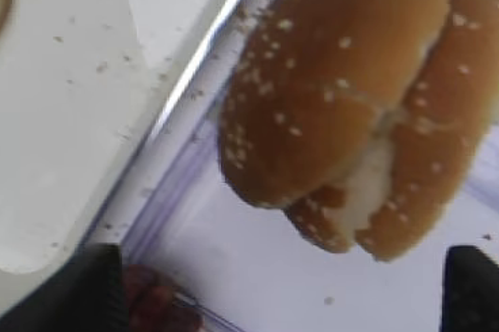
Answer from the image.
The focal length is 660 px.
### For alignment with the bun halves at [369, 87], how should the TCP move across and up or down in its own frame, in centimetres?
1.9 centimetres right, 2.7 centimetres up

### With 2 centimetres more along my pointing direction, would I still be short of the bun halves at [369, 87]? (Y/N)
Y

